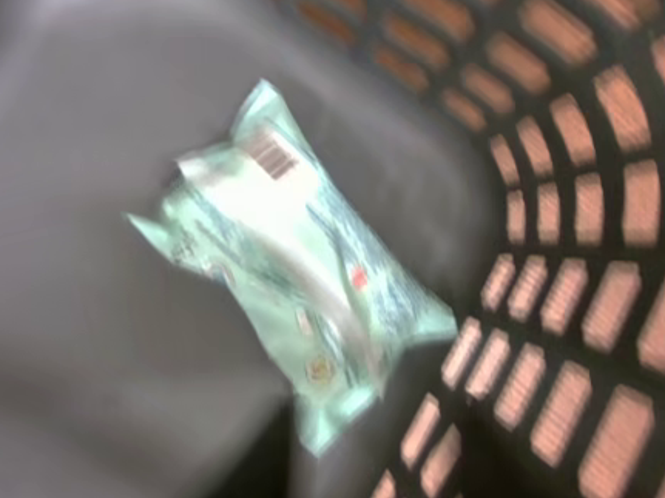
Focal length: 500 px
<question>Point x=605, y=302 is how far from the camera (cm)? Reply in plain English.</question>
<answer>The depth of point x=605, y=302 is 13.9 cm.</answer>
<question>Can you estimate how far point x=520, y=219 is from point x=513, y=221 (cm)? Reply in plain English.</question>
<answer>The direct distance between point x=513, y=221 and point x=520, y=219 works out to 0.5 cm.</answer>
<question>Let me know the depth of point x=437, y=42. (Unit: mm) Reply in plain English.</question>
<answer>From the lens, point x=437, y=42 is about 175 mm away.</answer>
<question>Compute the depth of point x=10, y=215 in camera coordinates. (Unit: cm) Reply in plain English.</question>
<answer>Point x=10, y=215 is at a depth of 21.7 cm.</answer>
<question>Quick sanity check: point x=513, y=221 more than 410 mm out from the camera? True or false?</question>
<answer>False</answer>
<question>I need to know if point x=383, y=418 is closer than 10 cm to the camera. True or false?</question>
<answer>False</answer>
